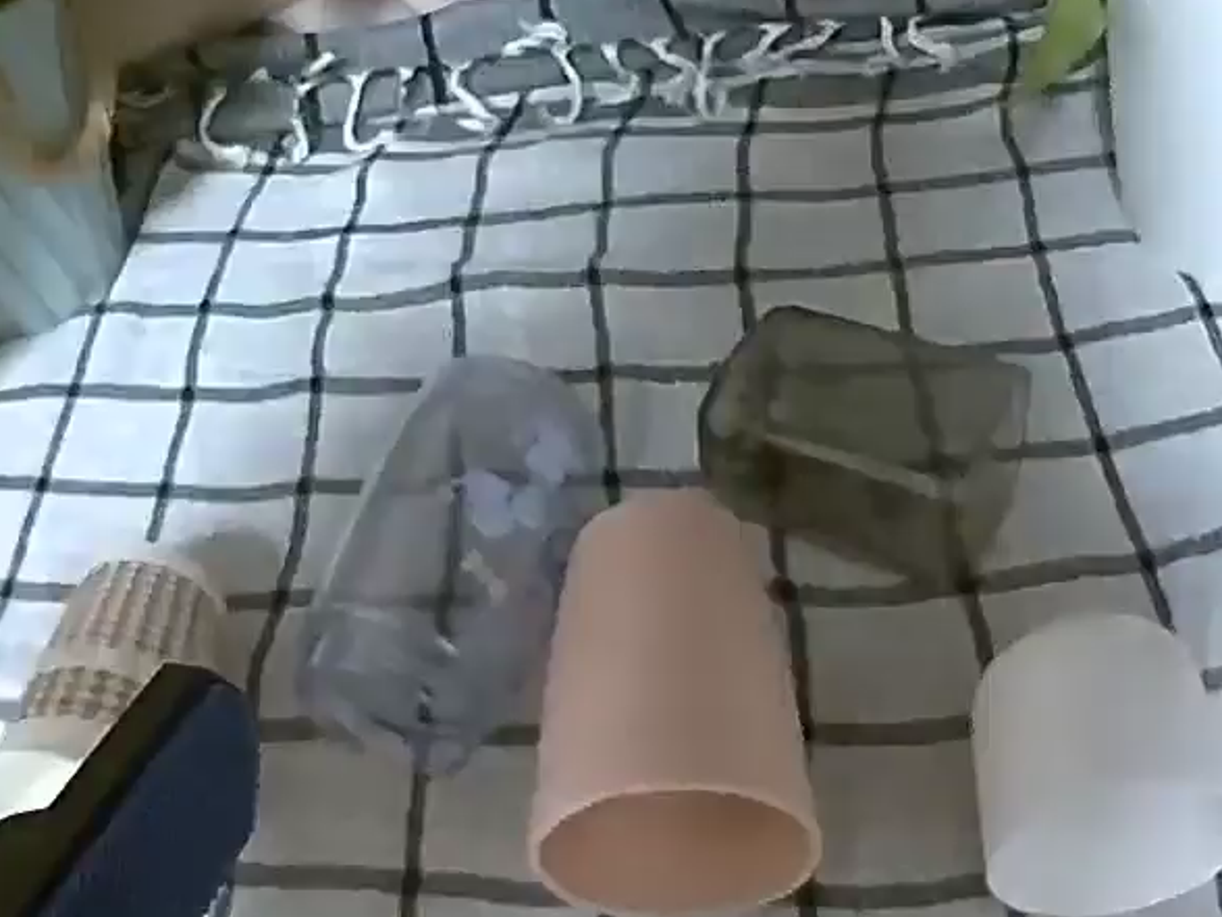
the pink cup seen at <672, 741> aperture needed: 0.066 m
